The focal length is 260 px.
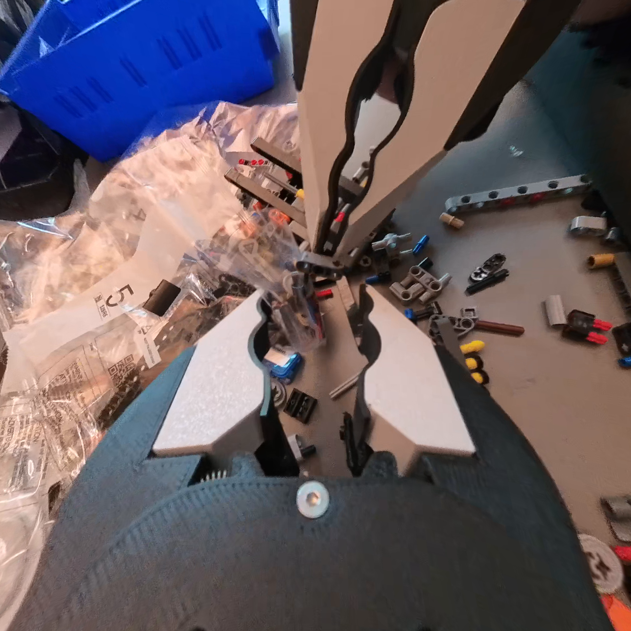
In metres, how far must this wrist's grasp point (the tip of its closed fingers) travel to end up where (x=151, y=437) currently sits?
0.11

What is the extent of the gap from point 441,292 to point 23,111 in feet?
1.67

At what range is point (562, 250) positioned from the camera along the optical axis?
0.514ft

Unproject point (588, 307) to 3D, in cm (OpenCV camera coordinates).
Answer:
(14.8, -0.5, 14.3)

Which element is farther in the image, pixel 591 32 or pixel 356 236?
pixel 591 32

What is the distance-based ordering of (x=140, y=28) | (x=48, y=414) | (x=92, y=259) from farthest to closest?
(x=140, y=28) → (x=92, y=259) → (x=48, y=414)

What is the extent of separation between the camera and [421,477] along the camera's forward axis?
6.1 centimetres

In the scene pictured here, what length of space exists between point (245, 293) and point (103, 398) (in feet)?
0.35

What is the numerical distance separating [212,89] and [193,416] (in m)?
0.37

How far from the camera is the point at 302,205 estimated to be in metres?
0.19

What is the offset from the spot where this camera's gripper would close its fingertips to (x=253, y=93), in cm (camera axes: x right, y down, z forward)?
(-7.2, -24.2, 15.5)

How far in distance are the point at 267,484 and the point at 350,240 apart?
104 mm

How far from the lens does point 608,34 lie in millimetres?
170

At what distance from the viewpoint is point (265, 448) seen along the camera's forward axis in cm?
15.7

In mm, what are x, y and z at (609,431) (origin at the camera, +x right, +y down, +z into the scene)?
(137, 54, 123)

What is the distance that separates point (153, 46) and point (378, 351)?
0.37 m

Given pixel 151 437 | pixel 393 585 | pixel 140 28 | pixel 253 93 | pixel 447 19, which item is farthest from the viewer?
pixel 253 93

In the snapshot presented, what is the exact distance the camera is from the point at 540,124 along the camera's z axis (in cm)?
19.0

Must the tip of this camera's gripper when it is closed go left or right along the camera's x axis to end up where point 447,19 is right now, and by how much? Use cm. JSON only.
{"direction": "right", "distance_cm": 4.2}

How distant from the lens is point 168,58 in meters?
0.27

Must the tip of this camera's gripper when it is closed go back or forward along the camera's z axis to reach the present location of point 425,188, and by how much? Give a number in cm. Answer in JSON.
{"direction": "forward", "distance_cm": 4.8}

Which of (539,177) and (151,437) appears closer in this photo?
(151,437)

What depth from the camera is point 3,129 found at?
0.30 metres

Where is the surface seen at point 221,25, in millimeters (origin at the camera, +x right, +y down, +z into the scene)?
(-89, -272, 248)

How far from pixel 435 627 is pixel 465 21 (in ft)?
0.48

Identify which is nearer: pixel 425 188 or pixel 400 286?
pixel 400 286

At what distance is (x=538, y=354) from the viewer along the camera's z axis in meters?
0.14
